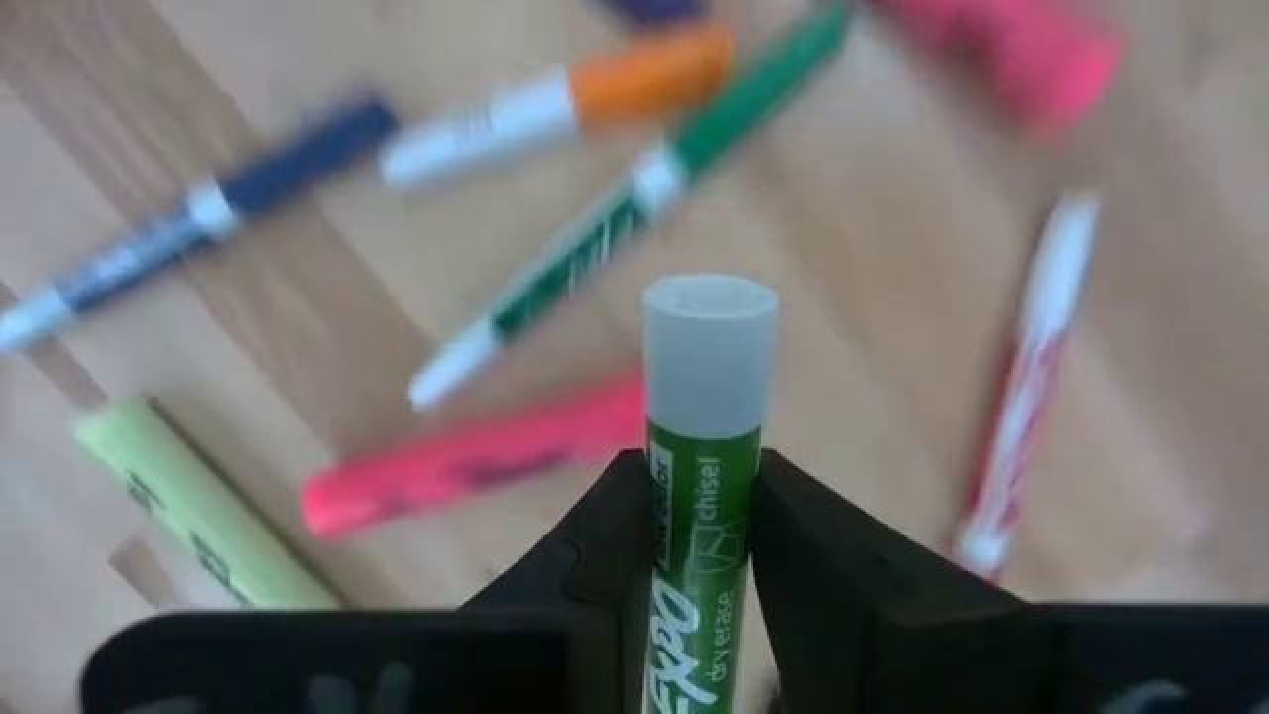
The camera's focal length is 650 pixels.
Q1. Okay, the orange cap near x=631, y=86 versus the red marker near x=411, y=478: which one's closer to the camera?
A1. The closer one is the orange cap.

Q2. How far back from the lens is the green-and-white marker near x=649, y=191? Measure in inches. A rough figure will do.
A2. Close to 6 inches.

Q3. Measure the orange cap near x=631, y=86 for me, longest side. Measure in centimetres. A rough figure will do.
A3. Approximately 4 centimetres.

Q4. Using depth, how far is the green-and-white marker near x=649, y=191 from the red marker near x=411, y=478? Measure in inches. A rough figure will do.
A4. Looks like 4 inches.

